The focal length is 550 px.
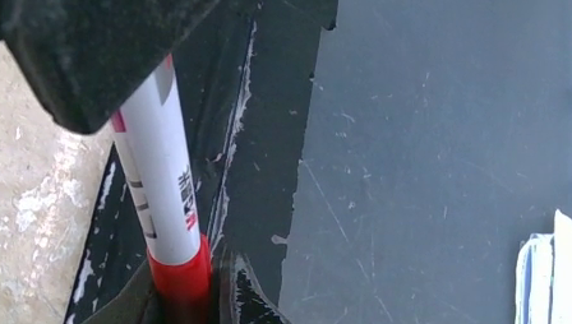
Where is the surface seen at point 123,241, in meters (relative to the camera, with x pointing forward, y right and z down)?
(0.249, -0.076, 0.037)

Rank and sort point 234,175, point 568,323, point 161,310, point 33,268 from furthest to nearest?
point 568,323
point 234,175
point 33,268
point 161,310

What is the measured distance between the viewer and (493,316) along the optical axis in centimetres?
44.1

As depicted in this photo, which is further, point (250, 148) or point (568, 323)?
point (568, 323)

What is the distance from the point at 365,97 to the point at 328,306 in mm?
143

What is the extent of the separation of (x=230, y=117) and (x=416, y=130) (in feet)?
0.558

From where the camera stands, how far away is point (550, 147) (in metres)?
0.562

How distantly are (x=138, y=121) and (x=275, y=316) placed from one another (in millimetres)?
44

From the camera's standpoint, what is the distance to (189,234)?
0.091 metres

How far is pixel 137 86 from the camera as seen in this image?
0.049m

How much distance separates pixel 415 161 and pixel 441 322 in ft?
0.376

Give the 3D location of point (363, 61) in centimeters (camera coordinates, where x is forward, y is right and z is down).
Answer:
(38.7, 5.2, -6.9)

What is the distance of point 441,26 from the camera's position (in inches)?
18.27

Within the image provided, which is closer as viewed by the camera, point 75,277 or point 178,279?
point 178,279

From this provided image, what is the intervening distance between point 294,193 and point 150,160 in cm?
25.0

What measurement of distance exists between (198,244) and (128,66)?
57mm

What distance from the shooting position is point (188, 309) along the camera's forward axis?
0.105 metres

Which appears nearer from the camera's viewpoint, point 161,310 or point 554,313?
point 161,310

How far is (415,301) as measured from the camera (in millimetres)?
382

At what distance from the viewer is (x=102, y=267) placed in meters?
0.241

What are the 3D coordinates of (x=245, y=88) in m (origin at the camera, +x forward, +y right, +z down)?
(0.311, -0.024, -0.041)

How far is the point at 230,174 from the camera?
29.3cm

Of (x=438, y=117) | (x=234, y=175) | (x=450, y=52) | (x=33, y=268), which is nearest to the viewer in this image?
(x=33, y=268)
